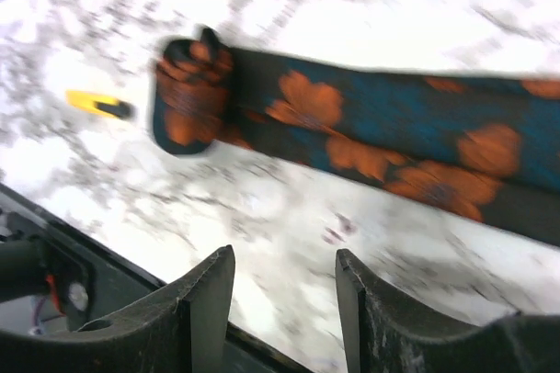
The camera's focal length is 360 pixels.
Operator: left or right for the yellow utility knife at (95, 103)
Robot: Left.
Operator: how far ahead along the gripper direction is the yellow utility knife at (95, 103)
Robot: 17.4 cm.
